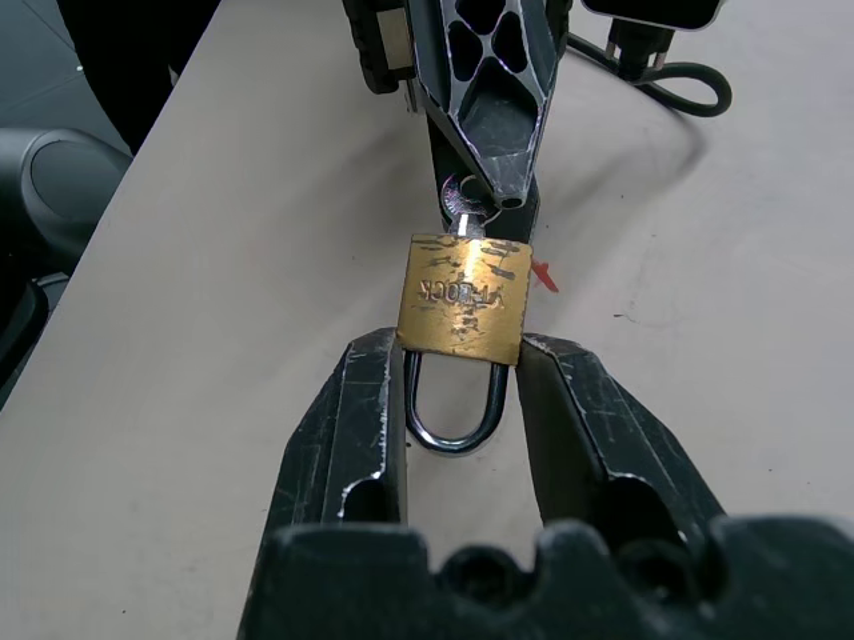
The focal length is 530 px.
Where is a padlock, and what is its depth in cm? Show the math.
Pixel: (465, 298)
Edge pixels: (403, 288), (525, 306)
Apparent span = sqrt((525 - 403)**2 + (306 - 288)**2) = 123 px
True span ~ 2.4 cm
Distance from the camera = focal length * true span / apparent span = 530 * 2.4 / 123 = 10.3 cm
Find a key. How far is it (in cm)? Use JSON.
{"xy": [467, 220], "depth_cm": 11.7}
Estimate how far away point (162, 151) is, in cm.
22.2
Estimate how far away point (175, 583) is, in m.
0.163
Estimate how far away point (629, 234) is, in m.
0.219
